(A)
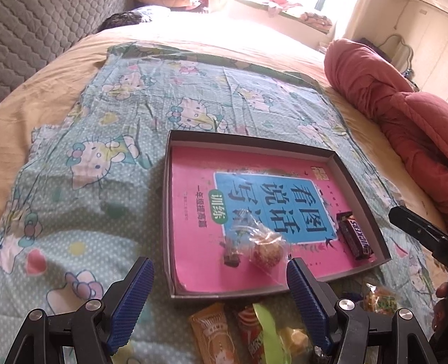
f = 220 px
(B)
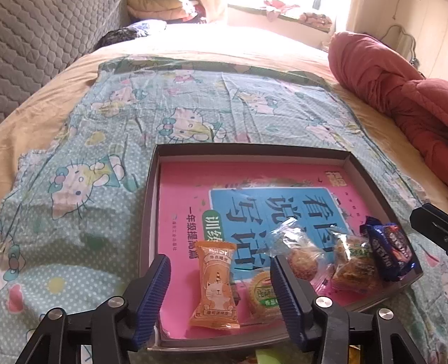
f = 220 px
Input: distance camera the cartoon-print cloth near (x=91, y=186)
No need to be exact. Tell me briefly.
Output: 23 cm or so.
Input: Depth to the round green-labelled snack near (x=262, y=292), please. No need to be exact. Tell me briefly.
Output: 15 cm, roughly.
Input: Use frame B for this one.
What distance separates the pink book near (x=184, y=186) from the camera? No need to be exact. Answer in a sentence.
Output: It's roughly 25 cm from the lens.
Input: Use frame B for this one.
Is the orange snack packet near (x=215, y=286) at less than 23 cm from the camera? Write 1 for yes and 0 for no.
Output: 1
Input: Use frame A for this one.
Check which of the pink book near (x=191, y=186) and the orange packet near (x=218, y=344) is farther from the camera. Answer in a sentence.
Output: The pink book is more distant.
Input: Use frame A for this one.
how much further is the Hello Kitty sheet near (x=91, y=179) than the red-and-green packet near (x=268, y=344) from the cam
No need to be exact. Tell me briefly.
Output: 10 cm farther.
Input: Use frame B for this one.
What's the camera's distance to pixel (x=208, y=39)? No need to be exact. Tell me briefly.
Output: Maybe 89 cm.
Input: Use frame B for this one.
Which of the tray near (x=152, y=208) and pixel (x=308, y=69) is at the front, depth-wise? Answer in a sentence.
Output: The tray near (x=152, y=208) sits closer.
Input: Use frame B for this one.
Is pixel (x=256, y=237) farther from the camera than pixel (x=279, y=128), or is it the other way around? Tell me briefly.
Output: Farther: pixel (x=279, y=128)
